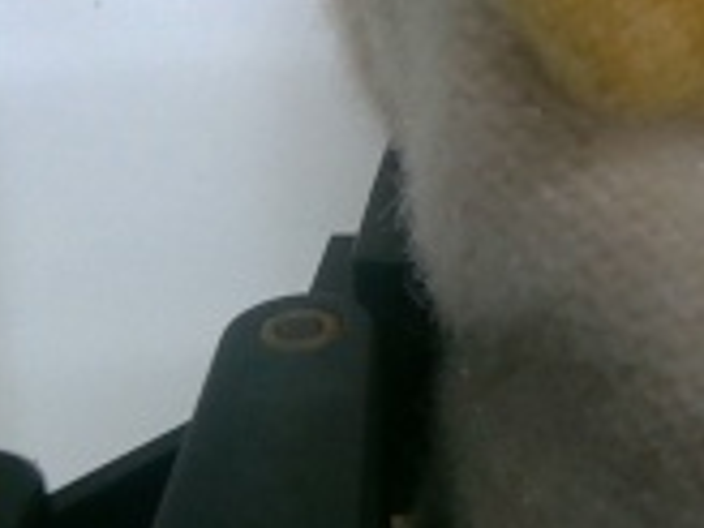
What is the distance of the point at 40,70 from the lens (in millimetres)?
156

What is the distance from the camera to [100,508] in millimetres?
74

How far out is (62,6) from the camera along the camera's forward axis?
0.155 m

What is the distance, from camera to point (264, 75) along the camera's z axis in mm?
155

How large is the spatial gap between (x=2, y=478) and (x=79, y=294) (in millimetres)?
94

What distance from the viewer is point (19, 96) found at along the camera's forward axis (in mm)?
156

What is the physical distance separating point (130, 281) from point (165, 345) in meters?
0.012

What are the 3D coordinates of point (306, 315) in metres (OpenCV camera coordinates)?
(-0.003, 0.004, 0.083)

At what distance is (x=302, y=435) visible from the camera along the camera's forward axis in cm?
6.8

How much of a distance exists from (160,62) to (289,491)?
0.106 meters

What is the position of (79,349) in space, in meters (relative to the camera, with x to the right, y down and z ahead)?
(-0.042, 0.013, 0.159)

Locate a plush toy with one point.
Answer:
[688, 221]

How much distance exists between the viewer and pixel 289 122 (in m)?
0.156

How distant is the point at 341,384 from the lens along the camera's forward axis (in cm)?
7.3

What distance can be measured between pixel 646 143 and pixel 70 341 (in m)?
0.121
